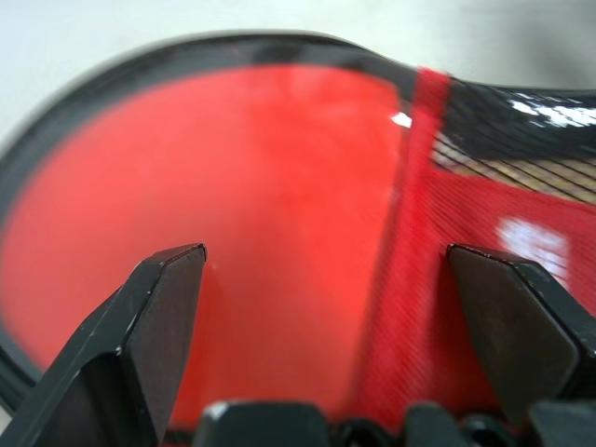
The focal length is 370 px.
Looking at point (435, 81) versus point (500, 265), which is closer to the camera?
point (500, 265)

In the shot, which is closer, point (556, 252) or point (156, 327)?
point (156, 327)

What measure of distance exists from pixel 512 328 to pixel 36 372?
108 mm

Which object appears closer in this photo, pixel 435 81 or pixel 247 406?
pixel 247 406

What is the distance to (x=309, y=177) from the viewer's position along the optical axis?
4.77 inches

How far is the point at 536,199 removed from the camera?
109mm

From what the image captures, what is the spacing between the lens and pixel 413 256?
0.103 metres

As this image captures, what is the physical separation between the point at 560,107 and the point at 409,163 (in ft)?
0.172

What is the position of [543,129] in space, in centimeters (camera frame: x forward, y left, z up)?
(11.6, -7.8, 3.0)

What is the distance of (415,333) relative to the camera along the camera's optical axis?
0.093 meters

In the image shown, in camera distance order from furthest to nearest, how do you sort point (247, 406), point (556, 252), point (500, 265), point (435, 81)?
point (435, 81) → point (556, 252) → point (500, 265) → point (247, 406)

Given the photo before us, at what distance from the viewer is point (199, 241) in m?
0.109

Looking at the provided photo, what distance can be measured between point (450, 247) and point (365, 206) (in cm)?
2.7

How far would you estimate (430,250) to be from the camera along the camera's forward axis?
10.4 centimetres

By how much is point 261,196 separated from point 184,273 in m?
0.041

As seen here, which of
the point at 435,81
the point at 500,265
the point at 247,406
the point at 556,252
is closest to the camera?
the point at 247,406

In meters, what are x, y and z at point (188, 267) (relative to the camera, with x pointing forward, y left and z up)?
(0.087, 0.026, -0.011)

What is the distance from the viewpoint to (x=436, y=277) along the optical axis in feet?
0.328

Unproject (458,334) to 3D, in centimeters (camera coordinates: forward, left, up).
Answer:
(9.2, -4.0, -2.8)

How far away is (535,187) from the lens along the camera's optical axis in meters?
0.111

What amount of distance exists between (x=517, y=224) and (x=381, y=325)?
0.051m

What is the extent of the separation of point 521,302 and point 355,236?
4.8 cm

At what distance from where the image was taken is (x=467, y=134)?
12.2cm
